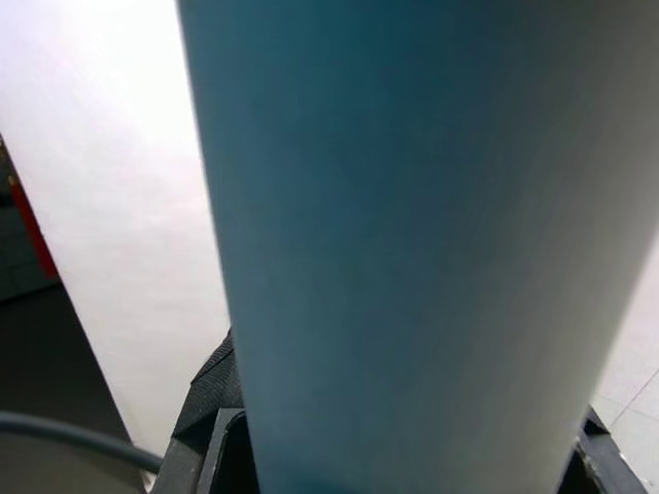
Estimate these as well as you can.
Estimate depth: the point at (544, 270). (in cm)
4.2 centimetres
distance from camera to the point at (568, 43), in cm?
3.5 centimetres
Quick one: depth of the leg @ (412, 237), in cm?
4.0 centimetres
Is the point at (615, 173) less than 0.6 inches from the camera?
no
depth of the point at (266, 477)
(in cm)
6.4 centimetres
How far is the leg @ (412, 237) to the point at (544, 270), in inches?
0.6 inches
